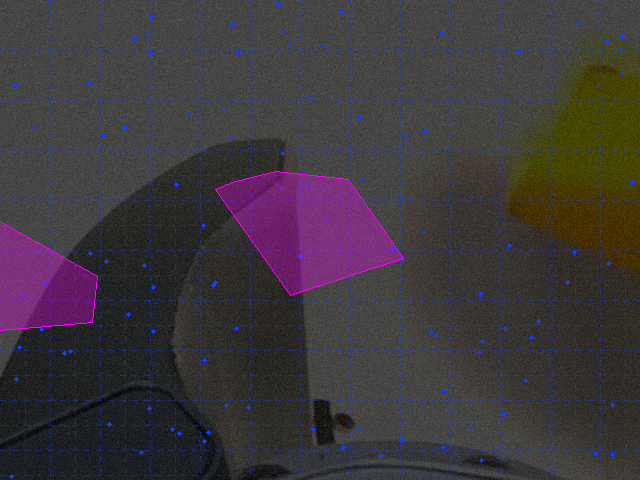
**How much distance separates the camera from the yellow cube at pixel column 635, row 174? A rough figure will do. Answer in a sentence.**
Looking through the camera, the yellow cube at pixel column 635, row 174 is about 164 millimetres away.

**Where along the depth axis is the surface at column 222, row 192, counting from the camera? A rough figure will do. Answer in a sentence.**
Looking through the camera, the surface at column 222, row 192 is about 98 millimetres away.

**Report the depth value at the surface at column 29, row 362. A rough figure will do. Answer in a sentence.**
The surface at column 29, row 362 lies at roughly 77 millimetres from the camera.

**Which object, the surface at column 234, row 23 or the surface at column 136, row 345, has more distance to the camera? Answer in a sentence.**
Between the surface at column 234, row 23 and the surface at column 136, row 345, the object deeper in the scene is the surface at column 234, row 23.

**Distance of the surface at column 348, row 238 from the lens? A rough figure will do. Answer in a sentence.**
Measured from the camera, the surface at column 348, row 238 is 238 millimetres away.

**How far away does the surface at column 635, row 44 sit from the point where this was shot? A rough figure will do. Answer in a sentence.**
The camera sees the surface at column 635, row 44 at a depth of 189 millimetres.

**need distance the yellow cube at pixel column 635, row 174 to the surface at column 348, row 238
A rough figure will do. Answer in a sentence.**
The distance from the yellow cube at pixel column 635, row 174 to the surface at column 348, row 238 is 96 millimetres.

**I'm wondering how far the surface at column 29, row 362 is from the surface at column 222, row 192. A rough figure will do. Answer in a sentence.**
distance from the surface at column 222, row 192 to the surface at column 29, row 362 is roughly 33 millimetres

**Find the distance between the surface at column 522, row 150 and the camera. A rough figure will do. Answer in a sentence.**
The estimated depth of the surface at column 522, row 150 from the camera is 197 millimetres.

